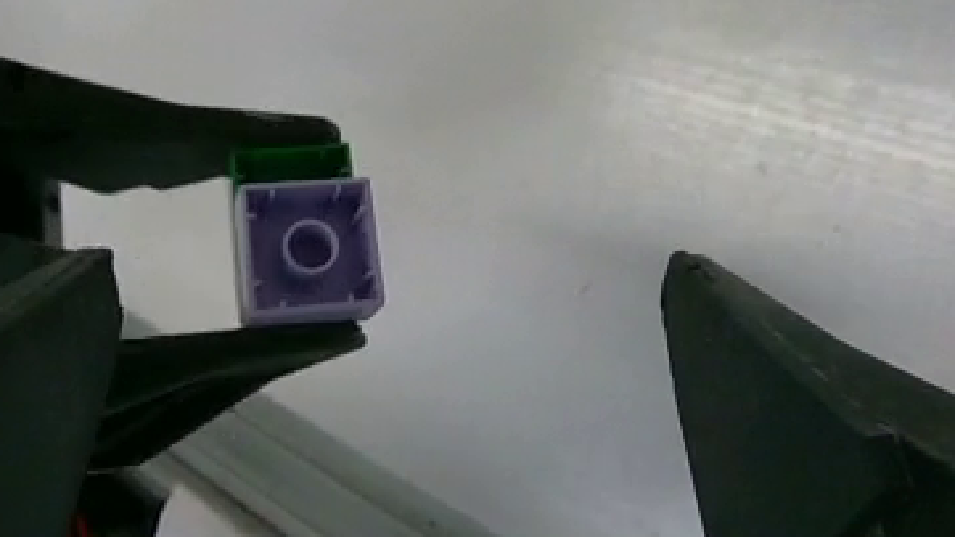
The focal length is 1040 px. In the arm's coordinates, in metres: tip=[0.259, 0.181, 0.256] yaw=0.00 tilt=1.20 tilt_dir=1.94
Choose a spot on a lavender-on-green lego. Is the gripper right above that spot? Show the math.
Lavender-on-green lego: at (308, 255)
Going straight down, the gripper lands at: (927, 307)
Gap right in the picture ~ -0.083 m
Gap up in the picture ~ 0.009 m
Picture right, in the arm's axes = (cos(yaw), sin(yaw)) = (cos(0.00), sin(0.00)) = (1.000, 0.000)
Picture up, in the arm's axes = (-sin(yaw), cos(yaw)) = (0.000, 1.000)
Move = gap right * picture right + gap up * picture up = -0.083 * (1.000, 0.000) + 0.009 * (0.000, 1.000) = (-0.083, 0.009) m
Target = tip + move = (0.259, 0.181) + (-0.083, 0.009) = (0.176, 0.190) m
Length of the move = sqrt((-0.083)**2 + 0.009**2) = 0.083 m
Lined up (within 0.02 m)? 0.083 >= 0.02, so no
